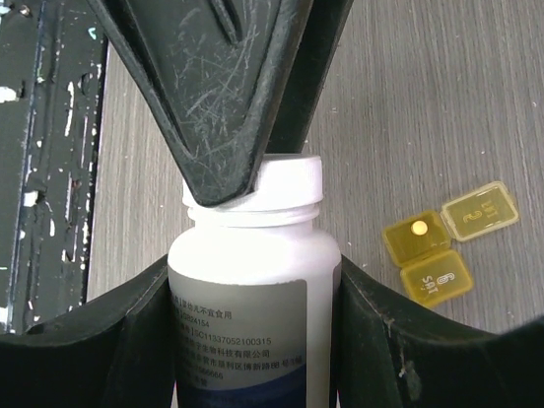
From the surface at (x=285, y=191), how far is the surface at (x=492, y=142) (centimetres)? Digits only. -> 25.6
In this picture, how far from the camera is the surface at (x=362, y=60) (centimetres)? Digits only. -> 31.3
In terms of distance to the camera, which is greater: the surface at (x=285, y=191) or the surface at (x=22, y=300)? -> surface at (x=22, y=300)
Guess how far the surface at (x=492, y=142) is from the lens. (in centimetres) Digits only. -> 29.1
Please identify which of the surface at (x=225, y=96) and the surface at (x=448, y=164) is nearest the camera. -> surface at (x=225, y=96)
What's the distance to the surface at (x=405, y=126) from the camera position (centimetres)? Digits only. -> 29.9
